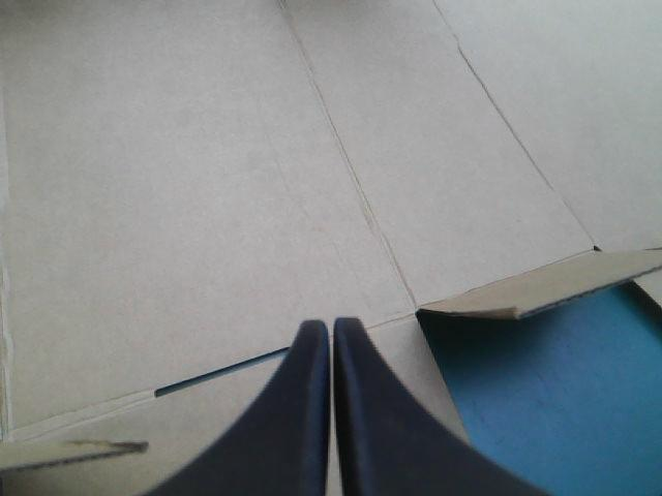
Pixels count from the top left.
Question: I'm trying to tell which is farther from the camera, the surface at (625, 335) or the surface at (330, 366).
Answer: surface at (625, 335)

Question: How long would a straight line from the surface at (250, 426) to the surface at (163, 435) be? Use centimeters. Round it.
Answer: 16

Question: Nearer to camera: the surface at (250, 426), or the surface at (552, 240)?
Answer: surface at (250, 426)

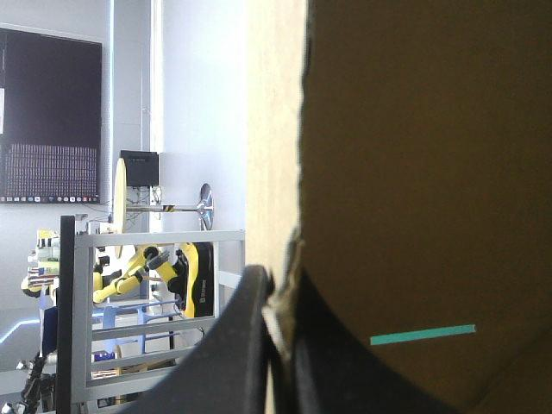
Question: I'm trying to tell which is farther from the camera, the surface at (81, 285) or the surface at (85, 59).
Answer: surface at (85, 59)

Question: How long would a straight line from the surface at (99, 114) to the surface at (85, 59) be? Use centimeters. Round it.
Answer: 57

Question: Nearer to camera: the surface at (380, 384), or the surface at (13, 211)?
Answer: surface at (380, 384)

